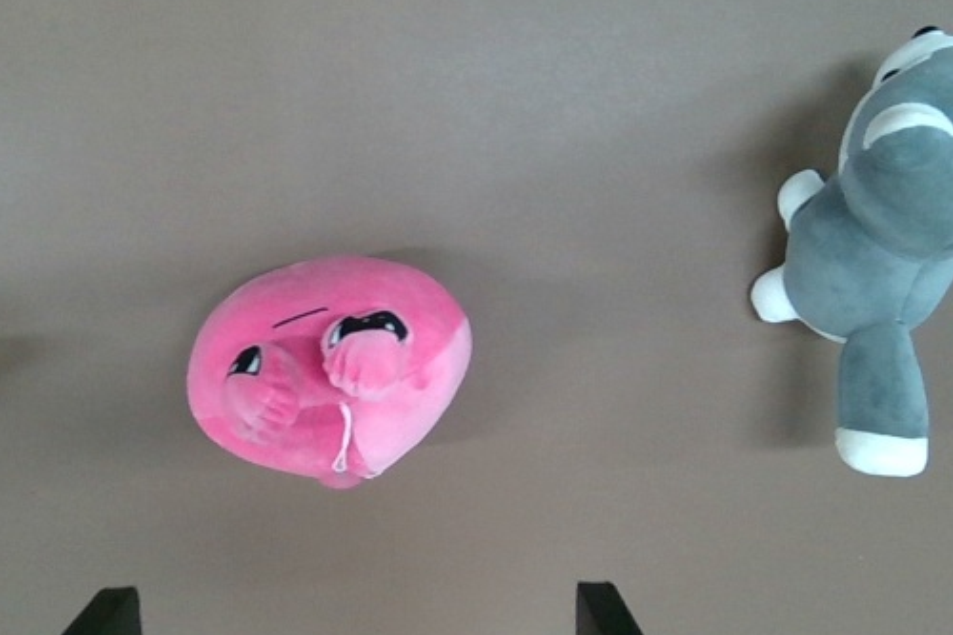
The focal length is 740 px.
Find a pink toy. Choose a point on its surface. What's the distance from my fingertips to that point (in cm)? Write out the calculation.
Where the fingertips would meet: pixel (359, 597), depth ≈ 16.4 cm
Pink toy: pixel (328, 368), depth ≈ 38.4 cm
Ahead = object depth − fingertip depth = 38.4 − 16.4 = 22.0 cm
Right of the fingertips ≈ -3.1 cm
Down from the fingertips ≈ -3.9 cm
Straight-line distance = √(ahead² + right² + down²) = √(22.0² + (-3.1)² + (-3.9)²) = 22.6 cm
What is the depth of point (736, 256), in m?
0.548
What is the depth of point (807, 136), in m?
0.526
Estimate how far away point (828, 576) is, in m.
0.608
